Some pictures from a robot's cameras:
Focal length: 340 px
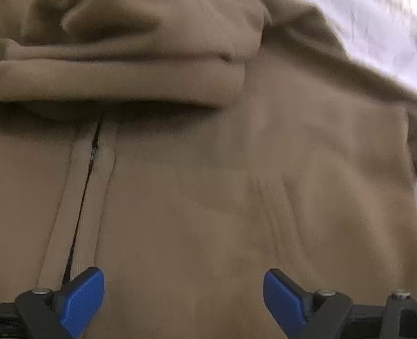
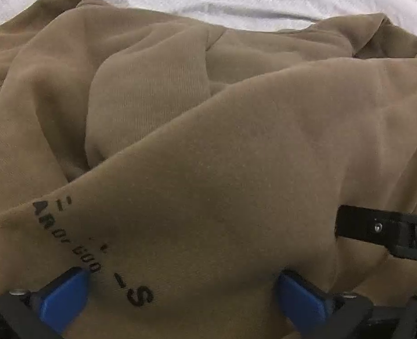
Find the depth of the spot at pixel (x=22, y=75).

Around 18 cm

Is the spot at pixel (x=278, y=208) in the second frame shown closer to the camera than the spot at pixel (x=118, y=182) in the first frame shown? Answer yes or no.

Yes

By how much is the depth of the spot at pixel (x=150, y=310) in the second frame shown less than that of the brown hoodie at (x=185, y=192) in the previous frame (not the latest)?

10 cm

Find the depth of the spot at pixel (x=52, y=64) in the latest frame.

Around 19 cm

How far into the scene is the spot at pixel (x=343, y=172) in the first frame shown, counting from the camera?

Around 25 cm

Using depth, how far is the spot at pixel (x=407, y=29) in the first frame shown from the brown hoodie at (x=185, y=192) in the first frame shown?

Around 161 cm

